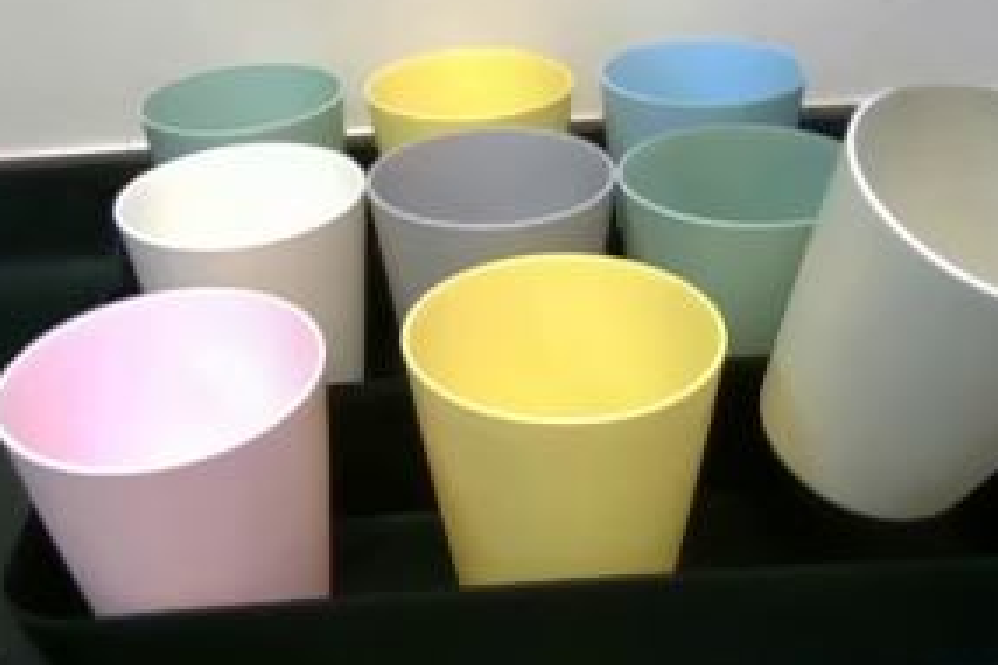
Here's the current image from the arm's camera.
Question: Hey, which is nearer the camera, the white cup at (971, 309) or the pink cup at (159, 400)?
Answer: white cup

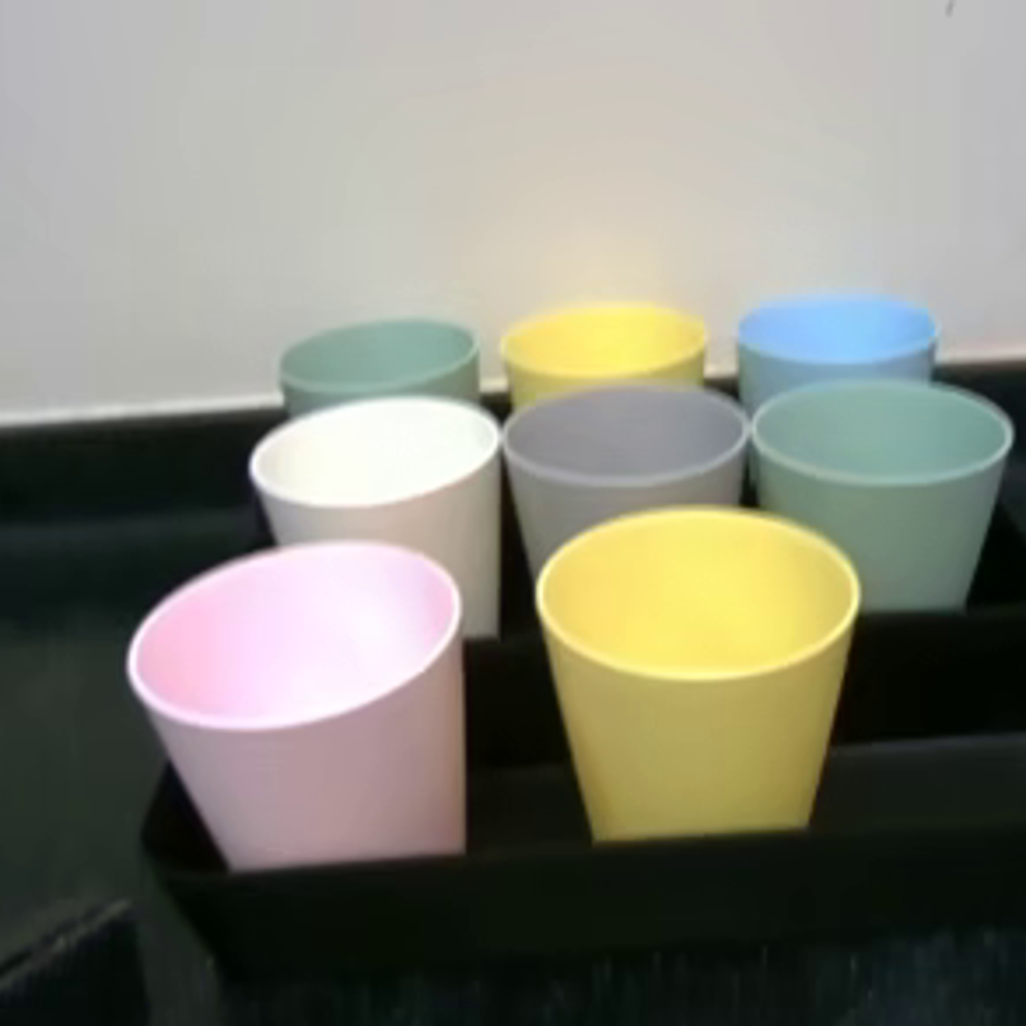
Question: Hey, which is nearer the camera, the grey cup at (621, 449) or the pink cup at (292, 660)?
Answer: pink cup

